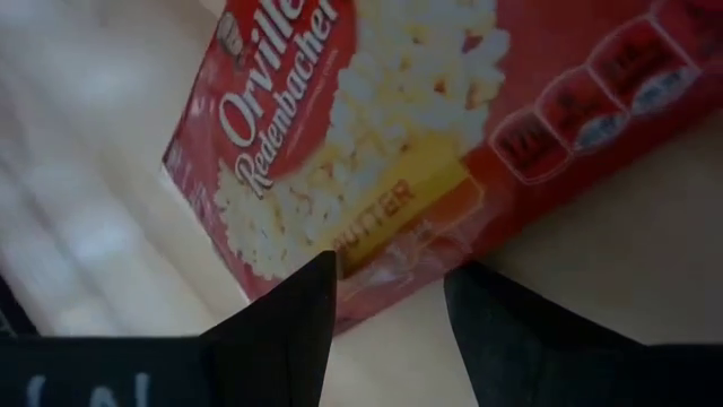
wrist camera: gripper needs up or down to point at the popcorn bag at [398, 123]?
up

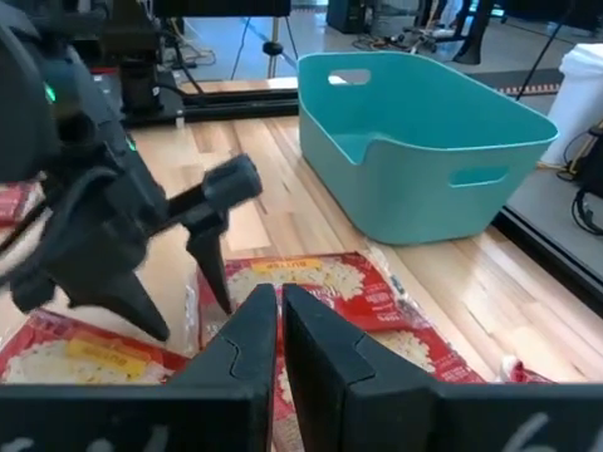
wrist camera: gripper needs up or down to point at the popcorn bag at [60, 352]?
down

